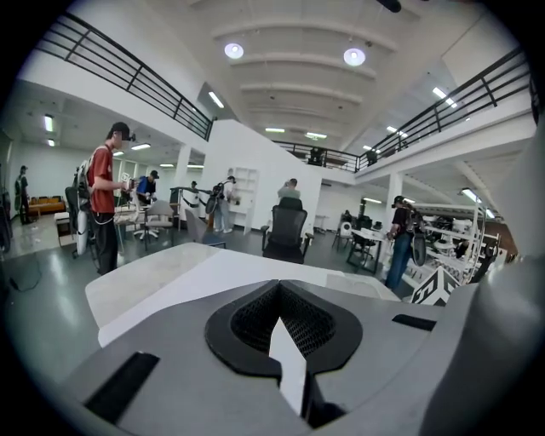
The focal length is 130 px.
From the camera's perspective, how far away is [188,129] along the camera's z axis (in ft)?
8.99

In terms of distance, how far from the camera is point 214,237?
5.423ft

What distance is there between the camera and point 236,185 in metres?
3.53

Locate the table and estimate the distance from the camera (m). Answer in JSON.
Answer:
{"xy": [213, 264], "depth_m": 0.526}

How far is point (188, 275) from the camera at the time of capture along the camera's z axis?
40.6 centimetres

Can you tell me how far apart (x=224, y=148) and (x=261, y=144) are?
1.15 m

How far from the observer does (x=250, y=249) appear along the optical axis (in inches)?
95.62

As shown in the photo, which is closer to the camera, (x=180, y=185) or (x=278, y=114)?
(x=180, y=185)

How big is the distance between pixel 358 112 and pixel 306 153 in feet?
9.96

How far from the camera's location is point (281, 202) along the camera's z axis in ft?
5.87

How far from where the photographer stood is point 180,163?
9.841 ft

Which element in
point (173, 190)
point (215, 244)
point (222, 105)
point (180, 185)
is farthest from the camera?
point (222, 105)

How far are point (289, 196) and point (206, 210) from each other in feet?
6.90

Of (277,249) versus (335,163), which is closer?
(277,249)

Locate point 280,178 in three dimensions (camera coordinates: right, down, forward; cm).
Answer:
(14.6, -108.2, 345.3)

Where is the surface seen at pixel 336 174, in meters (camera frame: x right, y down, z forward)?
(2.239, -1.587, 4.303)

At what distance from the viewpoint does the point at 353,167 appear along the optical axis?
463.4 cm

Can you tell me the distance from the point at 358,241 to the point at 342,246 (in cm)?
100.2
